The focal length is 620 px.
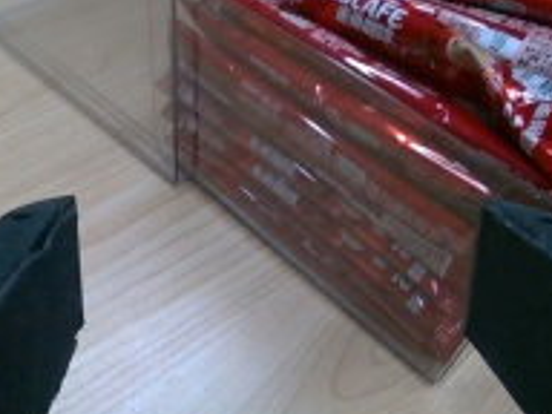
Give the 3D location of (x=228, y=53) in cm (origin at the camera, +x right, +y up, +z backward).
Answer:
(-1.8, 5.5, -22.4)

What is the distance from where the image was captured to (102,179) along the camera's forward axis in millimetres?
279

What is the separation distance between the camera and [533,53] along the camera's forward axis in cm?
21.1

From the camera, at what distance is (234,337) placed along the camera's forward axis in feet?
0.759

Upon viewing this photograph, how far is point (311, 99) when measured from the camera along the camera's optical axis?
0.674 ft

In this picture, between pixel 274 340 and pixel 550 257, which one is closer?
pixel 550 257

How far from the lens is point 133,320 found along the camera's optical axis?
23.1cm

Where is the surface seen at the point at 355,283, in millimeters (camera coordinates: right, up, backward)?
(28, -28, -233)

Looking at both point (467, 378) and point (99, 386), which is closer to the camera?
point (99, 386)

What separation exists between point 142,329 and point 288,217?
2.76 inches

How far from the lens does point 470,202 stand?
0.178 meters

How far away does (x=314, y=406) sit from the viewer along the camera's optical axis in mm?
217

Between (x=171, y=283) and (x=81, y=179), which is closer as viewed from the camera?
(x=171, y=283)

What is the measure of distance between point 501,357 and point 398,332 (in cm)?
13.5

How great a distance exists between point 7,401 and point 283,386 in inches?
6.29

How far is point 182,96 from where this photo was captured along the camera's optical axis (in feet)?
0.813

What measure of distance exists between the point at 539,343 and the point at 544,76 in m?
0.146
